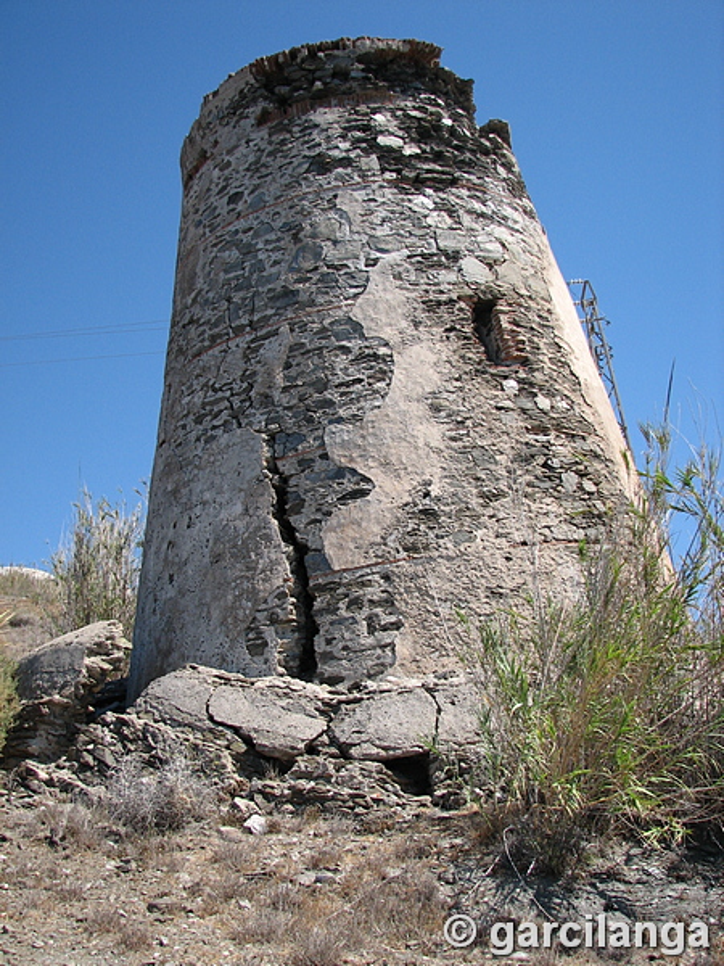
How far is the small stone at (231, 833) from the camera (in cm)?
404.7
